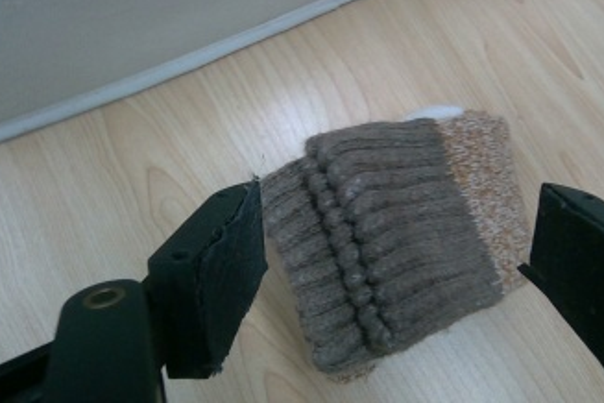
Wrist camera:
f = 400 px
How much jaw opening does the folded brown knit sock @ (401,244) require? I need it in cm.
8.1 cm.

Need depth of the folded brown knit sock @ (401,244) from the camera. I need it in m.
0.146 m.

